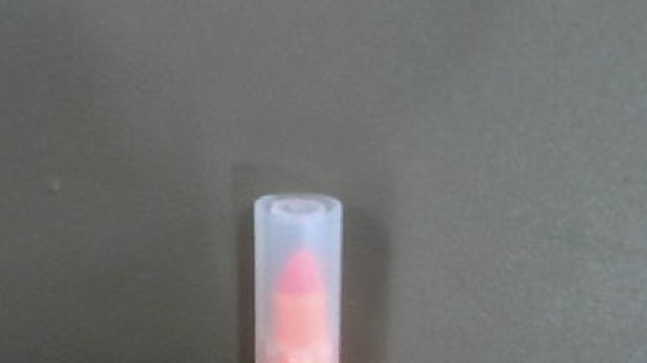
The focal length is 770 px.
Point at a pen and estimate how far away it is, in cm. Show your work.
Location: (296, 226)
Edge pixels: (256, 344), (337, 344)
Size in pixels = 337 − 256 = 81 px
True size ≈ 1.5 cm
Depth = focal length × true size ÷ size in pixels = 770 × 1.5 ÷ 81 = 14.3 cm
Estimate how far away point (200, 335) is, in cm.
15.0
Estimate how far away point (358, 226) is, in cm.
14.6
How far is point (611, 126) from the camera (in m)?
0.141
